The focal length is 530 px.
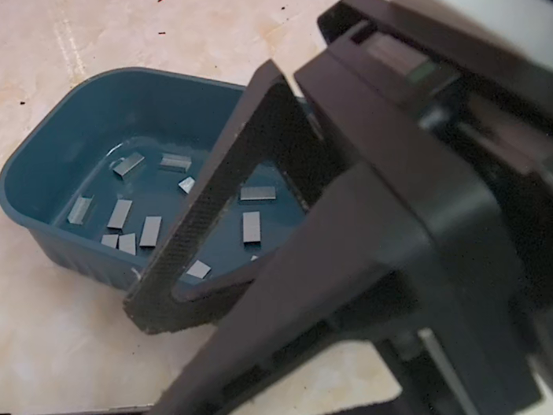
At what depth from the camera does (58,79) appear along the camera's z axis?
540mm

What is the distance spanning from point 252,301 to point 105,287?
0.988ft

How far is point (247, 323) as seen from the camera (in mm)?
92

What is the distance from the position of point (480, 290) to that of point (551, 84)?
29 millimetres

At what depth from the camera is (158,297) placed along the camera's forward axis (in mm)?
153

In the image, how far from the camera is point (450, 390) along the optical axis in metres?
0.098

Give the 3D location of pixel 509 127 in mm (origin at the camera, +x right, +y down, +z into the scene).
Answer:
(34, -11, 85)

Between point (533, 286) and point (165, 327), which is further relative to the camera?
point (165, 327)

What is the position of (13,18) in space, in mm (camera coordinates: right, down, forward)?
(-326, -216, 629)

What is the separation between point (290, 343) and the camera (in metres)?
0.090

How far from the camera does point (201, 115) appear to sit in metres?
0.426

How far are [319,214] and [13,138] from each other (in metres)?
0.474

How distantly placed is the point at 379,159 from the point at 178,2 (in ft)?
1.954

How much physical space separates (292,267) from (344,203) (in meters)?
0.013

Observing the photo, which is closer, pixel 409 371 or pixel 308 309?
pixel 308 309

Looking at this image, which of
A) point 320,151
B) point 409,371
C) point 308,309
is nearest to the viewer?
point 308,309

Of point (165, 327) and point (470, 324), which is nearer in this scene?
point (470, 324)

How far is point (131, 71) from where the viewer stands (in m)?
0.423

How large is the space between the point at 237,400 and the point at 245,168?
0.063 meters

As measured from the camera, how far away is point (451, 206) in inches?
2.86

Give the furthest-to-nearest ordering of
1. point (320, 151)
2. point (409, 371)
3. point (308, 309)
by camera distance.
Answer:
1. point (320, 151)
2. point (409, 371)
3. point (308, 309)

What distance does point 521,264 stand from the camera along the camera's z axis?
0.277ft

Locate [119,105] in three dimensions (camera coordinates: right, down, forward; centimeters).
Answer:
(-13.5, -8.0, 43.9)
